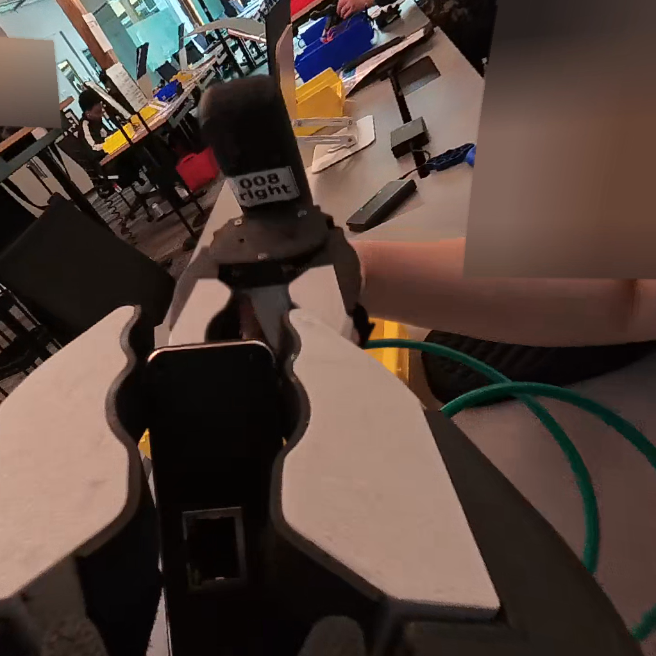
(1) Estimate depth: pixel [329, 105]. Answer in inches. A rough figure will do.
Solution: 61 in.
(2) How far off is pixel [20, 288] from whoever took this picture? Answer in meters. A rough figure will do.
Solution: Estimated at 0.98 m.
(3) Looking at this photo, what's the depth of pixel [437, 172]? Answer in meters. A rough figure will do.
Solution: Around 1.02 m.
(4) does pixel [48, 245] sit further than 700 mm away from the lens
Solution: yes
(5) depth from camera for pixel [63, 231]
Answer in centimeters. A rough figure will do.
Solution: Estimated at 121 cm.
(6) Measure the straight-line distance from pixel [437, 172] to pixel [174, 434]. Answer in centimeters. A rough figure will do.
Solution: The distance is about 98 cm.
